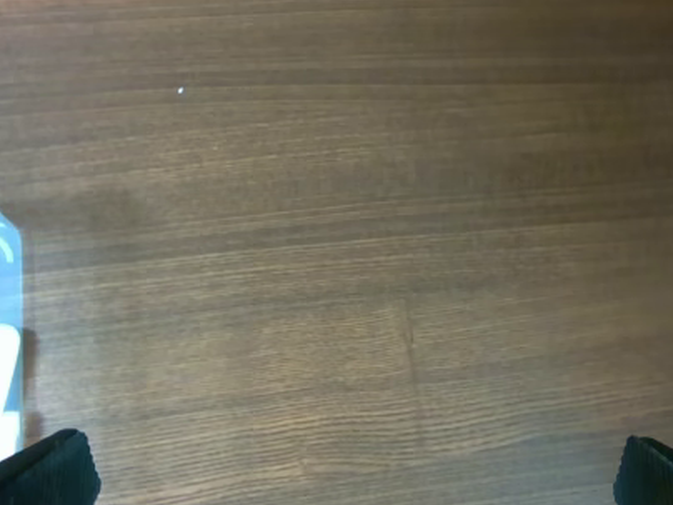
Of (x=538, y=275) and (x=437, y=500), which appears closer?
(x=437, y=500)

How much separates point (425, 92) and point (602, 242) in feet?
0.56

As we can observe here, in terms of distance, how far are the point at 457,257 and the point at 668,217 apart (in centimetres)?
16.6

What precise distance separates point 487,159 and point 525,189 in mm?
35

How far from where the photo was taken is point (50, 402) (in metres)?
0.32

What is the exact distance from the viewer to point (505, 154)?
39.9 cm

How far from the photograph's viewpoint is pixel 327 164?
1.272ft

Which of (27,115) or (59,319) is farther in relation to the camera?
(27,115)

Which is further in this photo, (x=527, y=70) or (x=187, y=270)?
(x=527, y=70)

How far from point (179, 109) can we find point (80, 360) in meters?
0.19

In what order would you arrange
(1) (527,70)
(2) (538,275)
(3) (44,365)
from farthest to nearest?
(1) (527,70) → (2) (538,275) → (3) (44,365)

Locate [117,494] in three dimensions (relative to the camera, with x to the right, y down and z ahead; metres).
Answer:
(-0.125, 0.138, 0.308)

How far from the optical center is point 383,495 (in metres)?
0.32

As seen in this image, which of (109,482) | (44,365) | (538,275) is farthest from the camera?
(538,275)

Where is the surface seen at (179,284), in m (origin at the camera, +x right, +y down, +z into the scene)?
(-0.101, 0.020, 0.352)

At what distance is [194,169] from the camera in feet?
1.25

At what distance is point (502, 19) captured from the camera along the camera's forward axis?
1.453ft

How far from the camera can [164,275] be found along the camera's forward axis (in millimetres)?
353

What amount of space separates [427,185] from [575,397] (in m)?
0.17

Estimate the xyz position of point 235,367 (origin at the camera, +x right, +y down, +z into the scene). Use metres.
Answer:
(-0.062, 0.071, 0.336)

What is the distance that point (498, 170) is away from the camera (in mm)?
394

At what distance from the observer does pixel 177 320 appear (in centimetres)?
34.4

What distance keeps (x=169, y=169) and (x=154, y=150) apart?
0.02 metres
